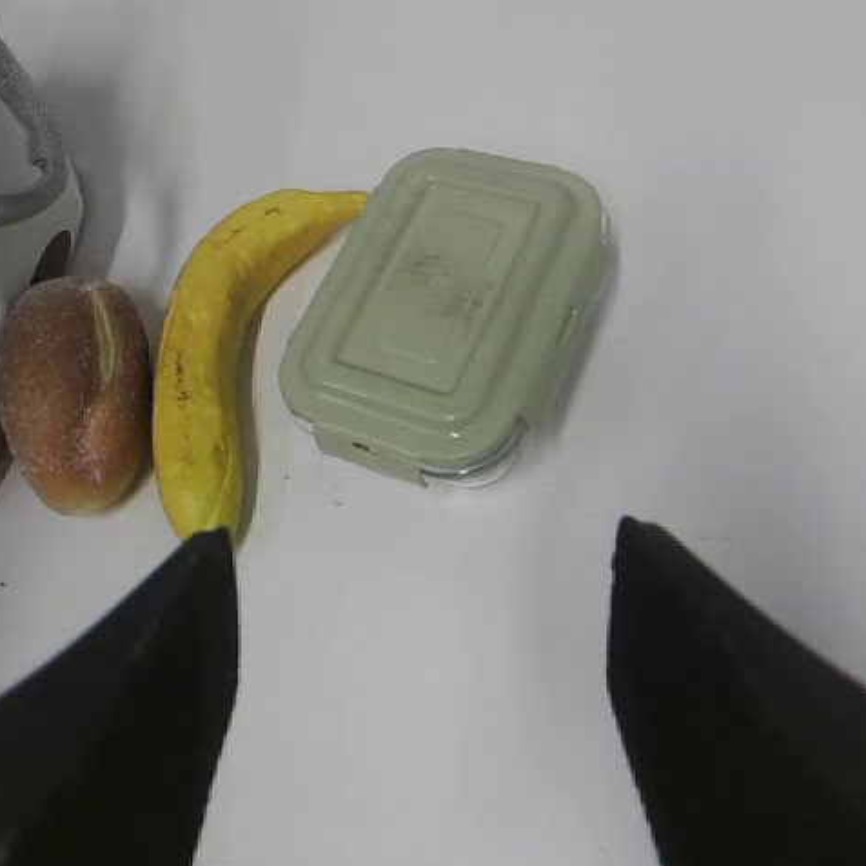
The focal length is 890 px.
Prompt: Tell me whether the lunch box at column 443, row 320 is left or right of the end effector.
Response: Right.

Prompt: Going 350 millimetres along the direction the fingers point: short of the lunch box at column 443, row 320 still? Return a boolean.
Response: False

